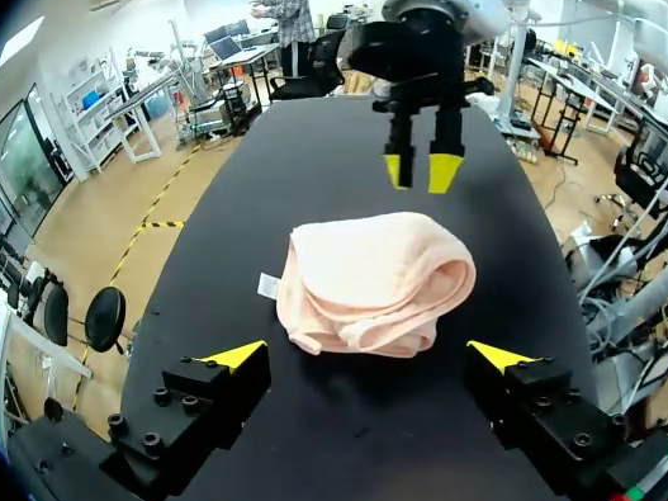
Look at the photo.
Question: Say the depth of point (572, 318).
Answer: 26 centimeters

Question: Based on this photo, what's the distance between point (150, 140) and point (184, 74)?
Answer: 75 centimeters

Question: In this picture, how far from the camera is point (150, 140)?
Answer: 214 centimeters

Question: the depth at point (468, 324)?
Answer: 30 centimeters

Question: Estimate the real-world distance between point (572, 318) and point (487, 110).
Answer: 243 centimeters

Question: the camera and point (299, 65) less than 400 centimeters apart? Write 1 for yes and 0 for no.
Answer: 1

Question: What is the distance between the camera and point (474, 95)?
Answer: 215 centimeters

Question: Judging from the image, how far is point (299, 65) from point (474, 95)?
Answer: 177 centimeters

